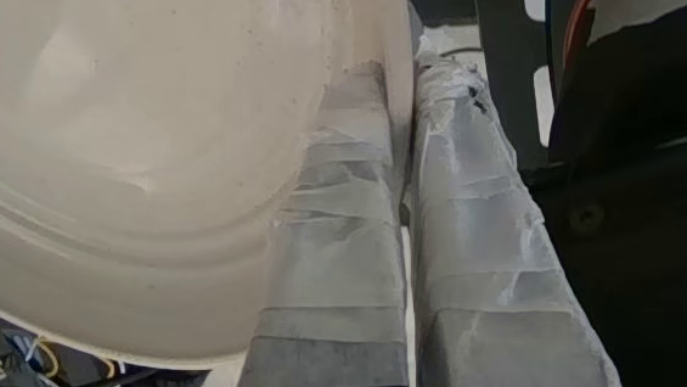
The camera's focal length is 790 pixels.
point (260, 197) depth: 199 mm
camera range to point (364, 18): 147 mm
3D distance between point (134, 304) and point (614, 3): 149 mm
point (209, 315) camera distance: 208 mm
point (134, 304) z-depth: 218 mm
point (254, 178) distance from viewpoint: 199 mm
